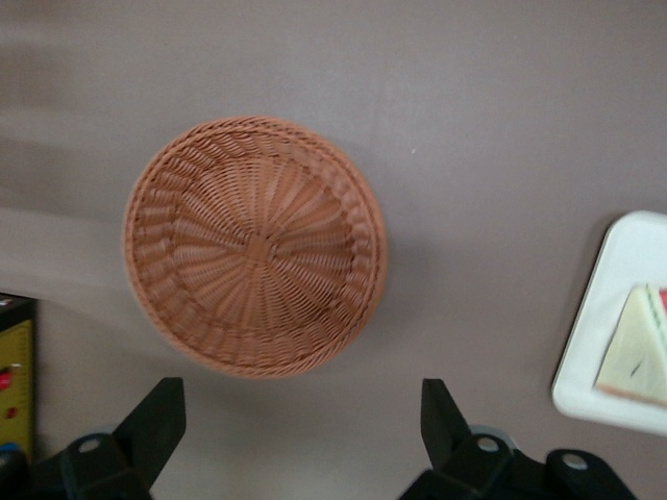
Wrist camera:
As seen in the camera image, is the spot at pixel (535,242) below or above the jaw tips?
above
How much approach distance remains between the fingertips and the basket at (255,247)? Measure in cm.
32.8 centimetres
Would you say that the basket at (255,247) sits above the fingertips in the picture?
yes
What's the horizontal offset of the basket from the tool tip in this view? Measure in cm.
left by 8.2 centimetres
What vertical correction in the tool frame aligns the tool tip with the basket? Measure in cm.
up by 0.8 centimetres
